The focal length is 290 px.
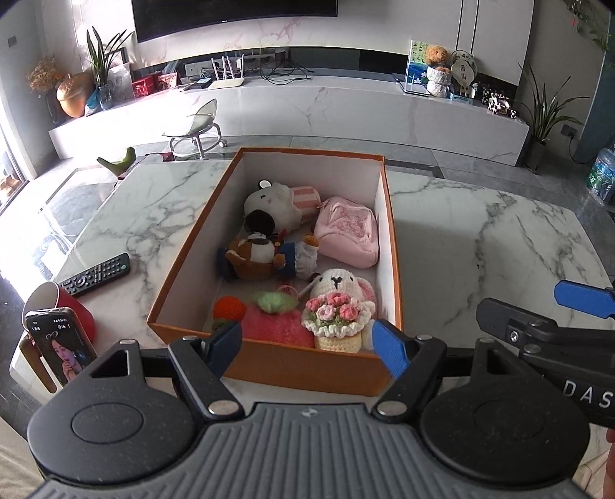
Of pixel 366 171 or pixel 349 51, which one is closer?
pixel 366 171

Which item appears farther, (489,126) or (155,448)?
(489,126)

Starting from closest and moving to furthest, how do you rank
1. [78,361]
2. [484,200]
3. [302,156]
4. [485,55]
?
[78,361] → [302,156] → [484,200] → [485,55]

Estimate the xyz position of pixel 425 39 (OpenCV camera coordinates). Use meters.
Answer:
(0.661, -1.232, 1.179)

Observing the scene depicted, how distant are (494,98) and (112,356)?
191.9cm

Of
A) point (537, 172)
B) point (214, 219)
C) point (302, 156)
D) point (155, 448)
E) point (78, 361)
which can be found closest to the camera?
point (155, 448)

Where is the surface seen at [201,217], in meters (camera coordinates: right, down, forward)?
(-0.119, -0.044, 0.302)

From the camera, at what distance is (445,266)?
40.3 centimetres

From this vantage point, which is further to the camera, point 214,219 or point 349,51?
point 349,51

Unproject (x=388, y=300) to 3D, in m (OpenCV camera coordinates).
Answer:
(0.078, 0.043, 0.270)

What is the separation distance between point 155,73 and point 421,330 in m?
2.089

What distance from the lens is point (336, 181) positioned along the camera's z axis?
1.390 ft

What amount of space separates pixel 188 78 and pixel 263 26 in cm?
58.6

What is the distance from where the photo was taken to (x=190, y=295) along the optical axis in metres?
0.290

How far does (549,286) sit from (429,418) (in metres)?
0.506

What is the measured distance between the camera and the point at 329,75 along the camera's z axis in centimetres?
144.8

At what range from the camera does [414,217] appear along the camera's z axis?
0.474 m

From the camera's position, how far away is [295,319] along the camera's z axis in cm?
27.4

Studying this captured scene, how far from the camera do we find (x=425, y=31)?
113.8 cm

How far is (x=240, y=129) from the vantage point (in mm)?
1509

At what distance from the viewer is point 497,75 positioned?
1.221 m

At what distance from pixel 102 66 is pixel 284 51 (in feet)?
4.088

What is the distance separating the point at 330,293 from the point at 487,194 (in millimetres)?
482
